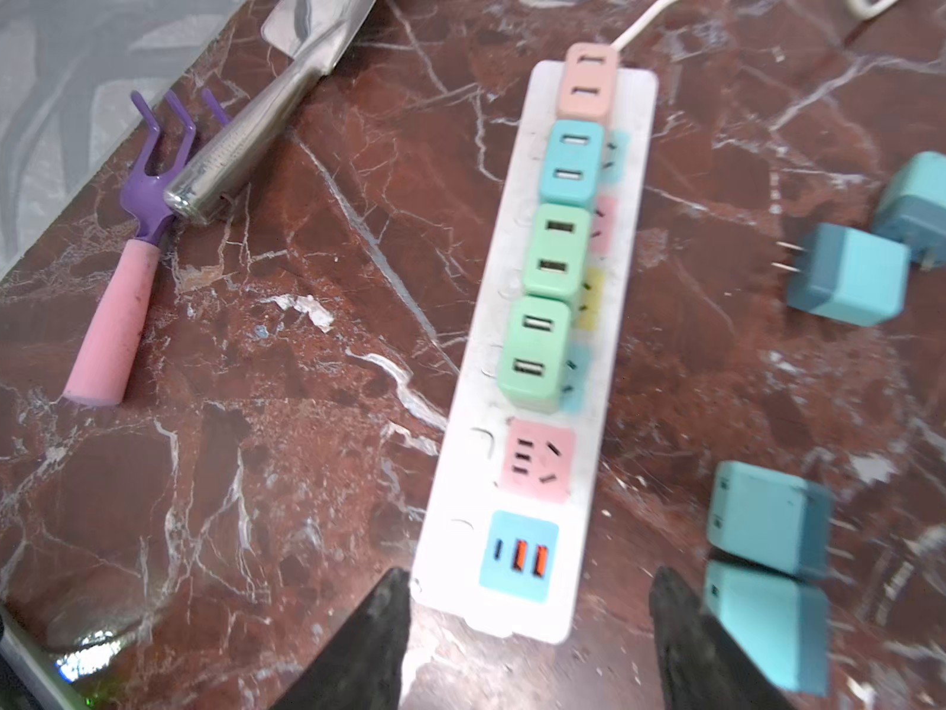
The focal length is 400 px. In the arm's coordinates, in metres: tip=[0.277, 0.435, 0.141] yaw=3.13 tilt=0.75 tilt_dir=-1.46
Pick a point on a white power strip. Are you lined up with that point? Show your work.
White power strip: pixel (467, 496)
Going straight down, the gripper lands at: (552, 533)
Gap right in the image ≈ -0.042 m
Gap up in the image ≈ 0.015 m
Image right, in the arm's axes = (cos(yaw), sin(yaw)) = (cos(3.13), sin(3.13)) = (-1.000, 0.012)
Image up, in the arm's axes = (-sin(yaw), cos(yaw)) = (-0.012, -1.000)
Move = gap right × image right + gap up × image up = -0.042 × (-1.000, 0.012) + 0.015 × (-0.012, -1.000) = (0.042, -0.016) m
New position = tip + move = (0.277, 0.435) + (0.042, -0.016) = (0.319, 0.419) m
Distance to move = √(0.042² + (-0.016)²) = 0.045 m
Lined up (within 0.02 m)? 0.045 ≥ 0.02, so no
